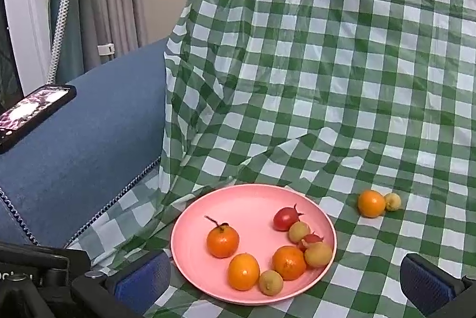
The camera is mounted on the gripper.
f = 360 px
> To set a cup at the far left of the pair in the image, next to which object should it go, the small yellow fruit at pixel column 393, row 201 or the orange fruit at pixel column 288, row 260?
the orange fruit
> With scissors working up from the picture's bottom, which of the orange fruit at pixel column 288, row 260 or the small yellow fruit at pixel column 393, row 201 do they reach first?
the orange fruit
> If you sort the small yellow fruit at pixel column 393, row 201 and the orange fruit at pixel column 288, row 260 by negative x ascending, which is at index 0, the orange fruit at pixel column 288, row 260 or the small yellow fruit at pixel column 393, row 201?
the small yellow fruit
